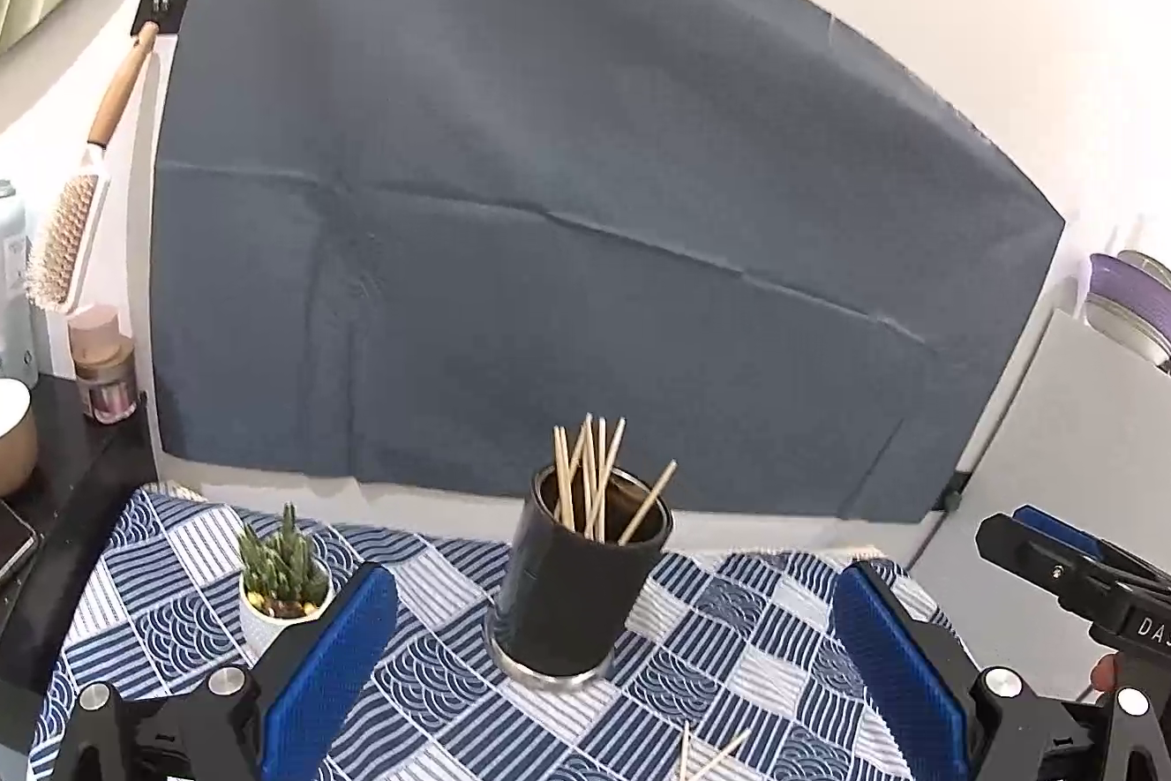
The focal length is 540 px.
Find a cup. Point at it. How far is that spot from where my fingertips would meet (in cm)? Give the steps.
Where the fingertips would meet: pixel (611, 558), depth ≈ 13.1 cm
Cup: pixel (567, 595), depth ≈ 36.4 cm
Forward = object depth − fingertip depth = 36.4 − 13.1 = 23.3 cm
Right of the fingertips ≈ -3.1 cm
Down from the fingertips ≈ 9.0 cm
Total distance = √(forward² + right² + down²) = √(23.3² + (-3.1)² + 9.0²) = 25.2 cm
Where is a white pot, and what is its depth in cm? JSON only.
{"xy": [258, 631], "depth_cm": 28.9}
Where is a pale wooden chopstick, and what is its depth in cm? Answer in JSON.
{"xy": [744, 734], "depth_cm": 40.5}
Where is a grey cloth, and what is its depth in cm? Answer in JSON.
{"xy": [504, 161], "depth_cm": 41.8}
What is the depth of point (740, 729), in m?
0.419
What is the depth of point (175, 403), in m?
0.428
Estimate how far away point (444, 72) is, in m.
0.365
